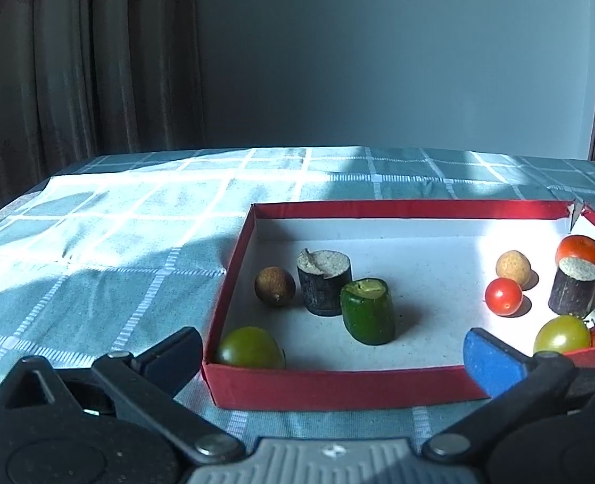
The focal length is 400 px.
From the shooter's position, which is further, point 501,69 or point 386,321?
point 501,69

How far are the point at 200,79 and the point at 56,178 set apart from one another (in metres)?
0.843

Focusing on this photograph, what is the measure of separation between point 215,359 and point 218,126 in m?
1.204

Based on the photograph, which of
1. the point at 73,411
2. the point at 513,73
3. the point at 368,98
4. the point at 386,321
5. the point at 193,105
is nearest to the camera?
the point at 73,411

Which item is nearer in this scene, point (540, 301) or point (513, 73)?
point (540, 301)

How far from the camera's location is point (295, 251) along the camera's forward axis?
0.324 metres

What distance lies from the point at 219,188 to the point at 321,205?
167 mm

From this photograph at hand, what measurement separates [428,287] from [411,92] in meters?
0.914

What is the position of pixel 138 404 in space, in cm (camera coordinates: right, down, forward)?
(-3.4, 3.4, 7.3)

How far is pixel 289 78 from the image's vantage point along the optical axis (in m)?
1.132

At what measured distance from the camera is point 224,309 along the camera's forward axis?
8.66 inches

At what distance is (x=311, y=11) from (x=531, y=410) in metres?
1.186

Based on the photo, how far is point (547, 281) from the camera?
26.5 centimetres

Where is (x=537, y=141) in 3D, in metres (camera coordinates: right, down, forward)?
(0.673, -0.285, 0.945)

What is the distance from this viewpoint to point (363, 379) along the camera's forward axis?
16.6 centimetres

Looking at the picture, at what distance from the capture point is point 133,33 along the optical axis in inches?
38.22

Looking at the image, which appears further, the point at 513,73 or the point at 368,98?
the point at 368,98

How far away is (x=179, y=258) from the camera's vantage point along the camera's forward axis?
0.317 m

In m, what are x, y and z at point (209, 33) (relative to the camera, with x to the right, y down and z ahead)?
(-0.300, -0.671, 1.143)

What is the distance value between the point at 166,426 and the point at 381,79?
1127 millimetres

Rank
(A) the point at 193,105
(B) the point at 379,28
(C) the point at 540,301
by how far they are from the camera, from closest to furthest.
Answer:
1. (C) the point at 540,301
2. (B) the point at 379,28
3. (A) the point at 193,105

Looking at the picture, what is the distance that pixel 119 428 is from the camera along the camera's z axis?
6.3 centimetres

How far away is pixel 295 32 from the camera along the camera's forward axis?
1062 mm
